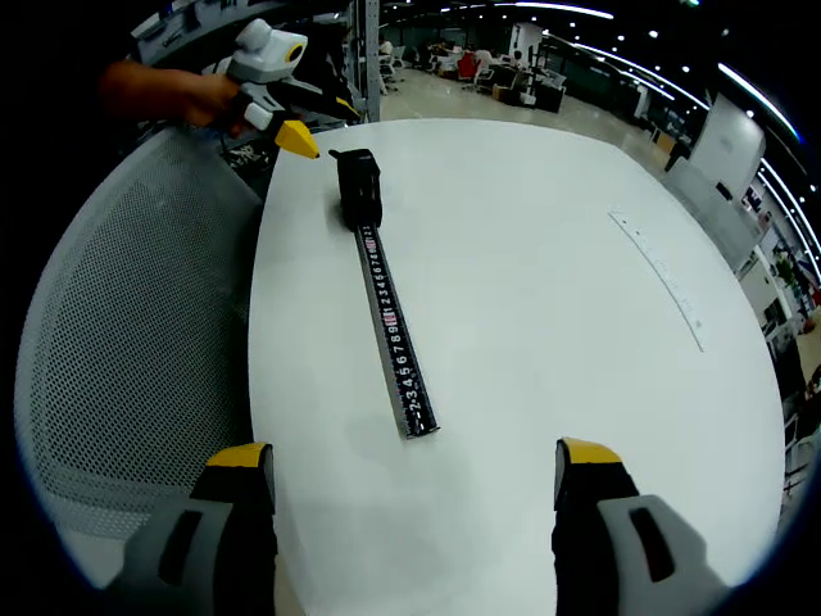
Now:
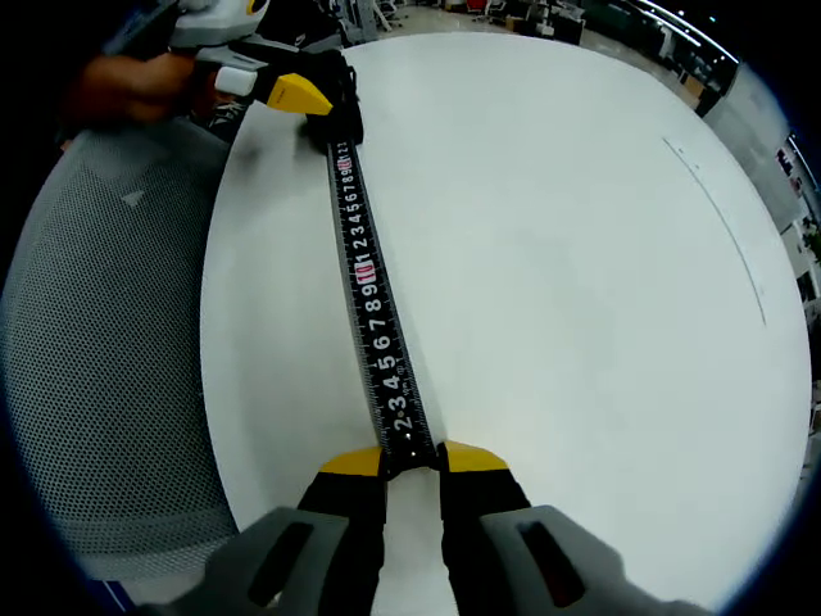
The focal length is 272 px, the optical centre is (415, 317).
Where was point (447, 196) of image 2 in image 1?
[440, 274]
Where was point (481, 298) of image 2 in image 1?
[461, 341]
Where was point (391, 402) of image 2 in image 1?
[406, 399]
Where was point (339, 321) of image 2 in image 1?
[370, 353]
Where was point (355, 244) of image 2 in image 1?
[383, 301]
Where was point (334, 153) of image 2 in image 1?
[362, 234]
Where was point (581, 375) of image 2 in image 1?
[527, 391]
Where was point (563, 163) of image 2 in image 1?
[524, 249]
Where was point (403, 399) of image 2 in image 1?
[413, 398]
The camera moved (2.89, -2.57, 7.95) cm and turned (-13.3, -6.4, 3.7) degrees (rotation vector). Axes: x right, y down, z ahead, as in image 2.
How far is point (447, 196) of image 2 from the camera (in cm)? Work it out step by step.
Same point in image 1: (440, 274)
Lens distortion: too large to triangulate
Estimated depth: about 17.3 cm
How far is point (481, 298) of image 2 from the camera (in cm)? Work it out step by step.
Same point in image 1: (461, 341)
Lens distortion: small
Corrected for the turn = (461, 341) rotated by (13.3, 6.4, -3.7) degrees = (493, 273)
Parallax in y = 273 - 298 = -25 px
Pixels from centre = 273 - 317 = -44 px
Depth = (focal length * move down - pixels from centre * move ahead) / parallax = (272 * (-2.57) - (-44) * 7.95) / (-25) = (-699.04 - (-349.8)) / (-25) = -349.24 / (-25) = 14.0 cm
